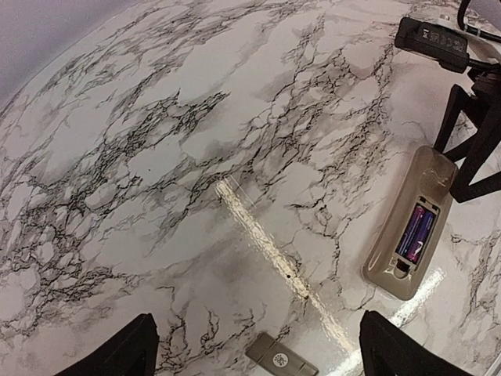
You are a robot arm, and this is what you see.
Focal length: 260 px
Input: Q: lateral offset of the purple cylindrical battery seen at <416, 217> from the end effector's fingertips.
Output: right 4.9 inches
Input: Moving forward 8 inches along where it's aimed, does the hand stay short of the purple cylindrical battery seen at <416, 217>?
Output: no
